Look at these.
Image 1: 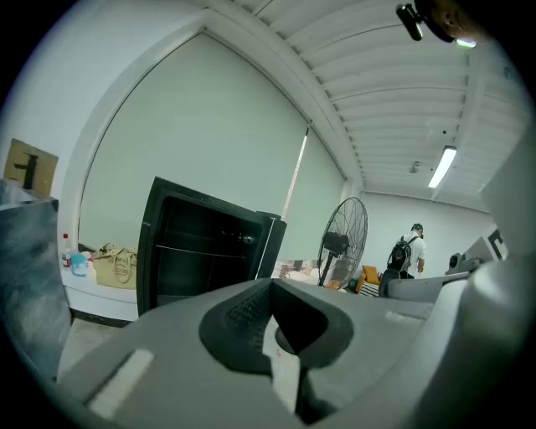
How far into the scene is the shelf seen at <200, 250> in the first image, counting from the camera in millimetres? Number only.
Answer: 542
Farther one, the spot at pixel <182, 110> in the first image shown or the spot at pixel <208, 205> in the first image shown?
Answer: spot at pixel <182, 110> in the first image shown
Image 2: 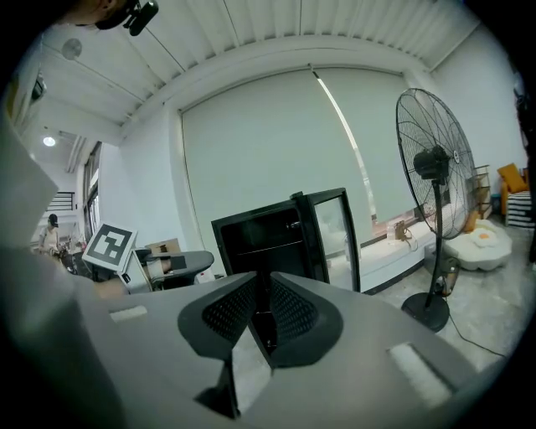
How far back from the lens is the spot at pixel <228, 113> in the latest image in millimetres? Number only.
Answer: 1061
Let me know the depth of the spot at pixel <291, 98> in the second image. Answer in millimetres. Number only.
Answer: 959
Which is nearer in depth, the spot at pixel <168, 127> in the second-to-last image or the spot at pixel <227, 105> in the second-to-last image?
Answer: spot at pixel <168, 127> in the second-to-last image
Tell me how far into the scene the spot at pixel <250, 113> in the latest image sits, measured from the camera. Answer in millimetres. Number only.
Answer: 1026
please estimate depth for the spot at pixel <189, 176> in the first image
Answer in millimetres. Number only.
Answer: 726
